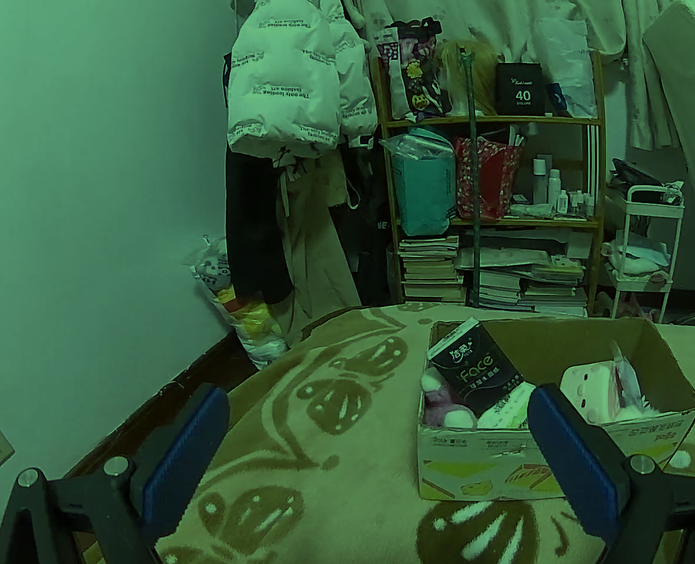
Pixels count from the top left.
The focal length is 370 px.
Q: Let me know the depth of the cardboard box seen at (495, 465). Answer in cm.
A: 24.4 cm
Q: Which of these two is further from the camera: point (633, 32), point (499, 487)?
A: point (633, 32)
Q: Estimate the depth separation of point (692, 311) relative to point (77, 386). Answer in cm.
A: 20.2 cm
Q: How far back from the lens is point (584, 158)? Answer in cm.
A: 105.8 cm
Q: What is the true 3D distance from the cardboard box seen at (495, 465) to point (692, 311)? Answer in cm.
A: 150.7 cm
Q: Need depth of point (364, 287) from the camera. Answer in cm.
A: 128.8 cm
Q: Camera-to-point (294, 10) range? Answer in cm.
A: 75.4 cm
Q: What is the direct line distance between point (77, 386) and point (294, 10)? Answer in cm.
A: 117.0 cm
